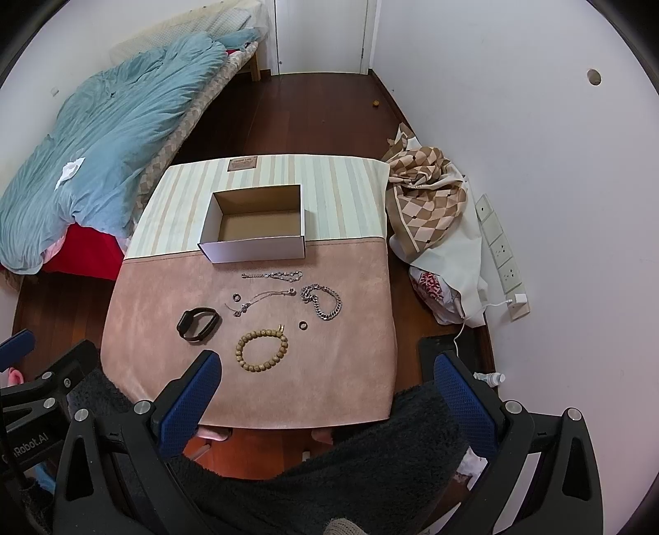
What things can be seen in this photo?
There is a table with an open box, a black wristband, a beaded bracelet, chains and small rings, along with a bed with blue bedding, a white door, a power strip on the wall, a bag with a checkered cloth and black gripper parts with blue pads.
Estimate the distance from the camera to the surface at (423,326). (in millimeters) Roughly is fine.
842 mm
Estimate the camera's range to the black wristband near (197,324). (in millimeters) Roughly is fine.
387 mm
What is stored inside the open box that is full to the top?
The open box isn't full; it looks empty.
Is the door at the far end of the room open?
No, it's closed.
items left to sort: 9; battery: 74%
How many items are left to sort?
There are 9 items left to sort.
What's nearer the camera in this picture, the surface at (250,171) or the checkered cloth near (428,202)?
the surface at (250,171)
